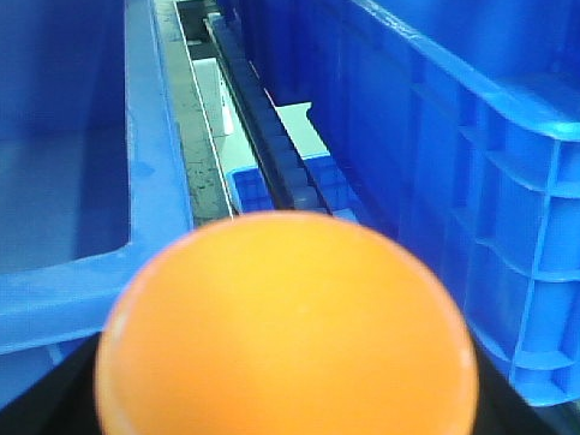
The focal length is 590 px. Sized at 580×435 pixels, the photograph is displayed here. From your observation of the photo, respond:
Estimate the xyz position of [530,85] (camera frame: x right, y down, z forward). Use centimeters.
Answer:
(26.9, -14.8, 68.3)

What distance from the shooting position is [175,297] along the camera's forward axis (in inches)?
3.35

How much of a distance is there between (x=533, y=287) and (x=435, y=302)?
0.725 ft

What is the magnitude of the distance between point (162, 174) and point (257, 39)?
0.498m

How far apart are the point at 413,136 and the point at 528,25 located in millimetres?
383

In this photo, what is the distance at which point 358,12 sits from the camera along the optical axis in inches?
16.55

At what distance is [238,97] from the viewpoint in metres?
0.695

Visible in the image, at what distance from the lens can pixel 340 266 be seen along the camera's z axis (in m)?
0.090

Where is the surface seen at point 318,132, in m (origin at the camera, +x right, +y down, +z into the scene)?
(0.029, -0.087, 0.611)

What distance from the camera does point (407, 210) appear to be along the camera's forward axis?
406 millimetres

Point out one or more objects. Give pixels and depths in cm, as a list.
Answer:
- roller track (285, 166): 54.3 cm

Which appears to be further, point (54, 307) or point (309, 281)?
point (54, 307)

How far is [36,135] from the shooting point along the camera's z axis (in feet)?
1.962

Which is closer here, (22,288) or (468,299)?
(22,288)

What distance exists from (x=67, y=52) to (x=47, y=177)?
0.403ft

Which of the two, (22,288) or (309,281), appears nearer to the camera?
(309,281)

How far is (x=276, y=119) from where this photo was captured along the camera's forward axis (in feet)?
2.059

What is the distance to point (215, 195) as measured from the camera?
47.9 cm
